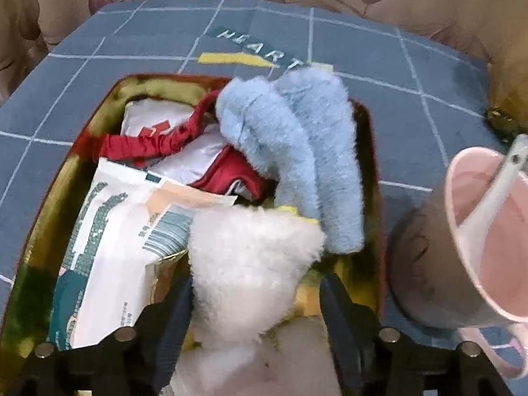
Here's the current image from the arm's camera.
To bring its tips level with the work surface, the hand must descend 0.036 metres.
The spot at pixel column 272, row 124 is 0.058 metres above the work surface.
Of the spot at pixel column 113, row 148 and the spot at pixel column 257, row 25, the spot at pixel column 257, row 25 is lower.
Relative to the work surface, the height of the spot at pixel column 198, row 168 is 0.032 metres.
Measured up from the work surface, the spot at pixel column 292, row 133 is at 0.057 metres.
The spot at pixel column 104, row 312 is 0.043 metres above the work surface.
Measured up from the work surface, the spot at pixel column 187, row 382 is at 0.036 metres.
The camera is 0.167 metres above the work surface.
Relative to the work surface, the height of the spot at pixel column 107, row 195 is 0.035 metres.
